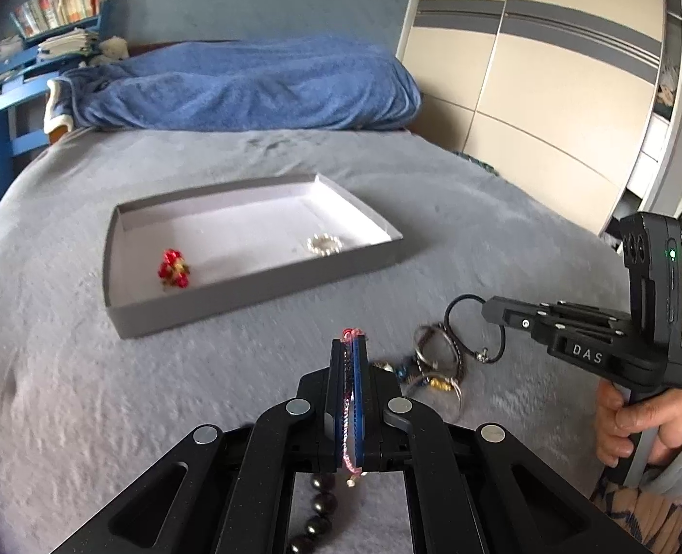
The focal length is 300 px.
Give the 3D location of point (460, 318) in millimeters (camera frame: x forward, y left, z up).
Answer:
(281, -119, -42)

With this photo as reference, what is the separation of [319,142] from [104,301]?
69.9cm

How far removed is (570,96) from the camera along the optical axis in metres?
0.84

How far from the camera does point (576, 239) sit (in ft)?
1.71

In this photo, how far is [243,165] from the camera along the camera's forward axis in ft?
1.70

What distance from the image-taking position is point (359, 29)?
147.1 centimetres

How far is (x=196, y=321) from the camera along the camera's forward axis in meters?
0.22

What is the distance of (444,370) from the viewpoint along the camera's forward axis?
0.23 m

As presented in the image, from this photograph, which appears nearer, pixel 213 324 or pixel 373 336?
pixel 213 324

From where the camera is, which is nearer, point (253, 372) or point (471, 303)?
point (253, 372)

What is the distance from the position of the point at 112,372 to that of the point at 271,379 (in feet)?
0.41

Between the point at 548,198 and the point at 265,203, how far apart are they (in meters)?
1.30

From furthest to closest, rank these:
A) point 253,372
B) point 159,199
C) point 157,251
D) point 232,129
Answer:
point 232,129 > point 159,199 > point 157,251 > point 253,372

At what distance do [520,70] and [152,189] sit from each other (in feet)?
5.23

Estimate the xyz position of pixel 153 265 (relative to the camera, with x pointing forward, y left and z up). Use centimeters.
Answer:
(26.2, 19.2, 1.2)

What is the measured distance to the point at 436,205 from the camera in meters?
0.51

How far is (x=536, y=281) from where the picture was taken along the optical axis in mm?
366
